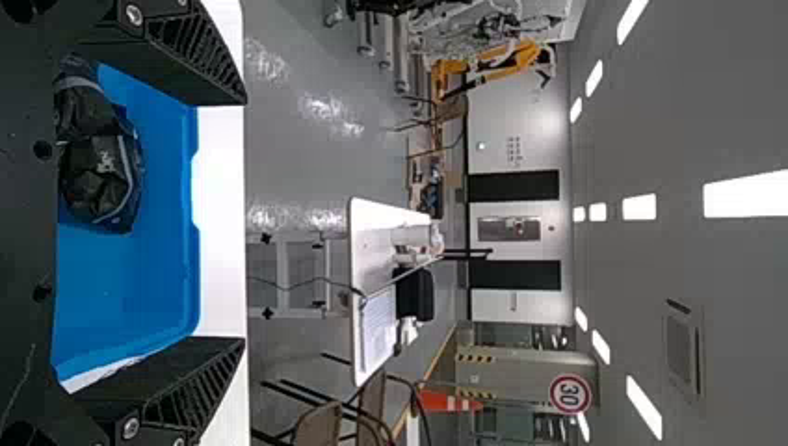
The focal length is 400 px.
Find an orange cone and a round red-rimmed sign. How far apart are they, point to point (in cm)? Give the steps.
Orange cone: at (435, 402), depth ~ 469.7 cm
Round red-rimmed sign: at (569, 389), depth ~ 453.3 cm
Gap across the image ~ 151.8 cm
Depth gap = 469.7 - 453.3 = 16.4 cm
Distance = sqrt(gap across the image**2 + depth gap**2) = sqrt(151.8**2 + 16.4**2) = 152.7 cm
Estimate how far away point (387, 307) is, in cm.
153.4
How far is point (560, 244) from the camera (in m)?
7.825
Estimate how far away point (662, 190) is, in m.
4.138
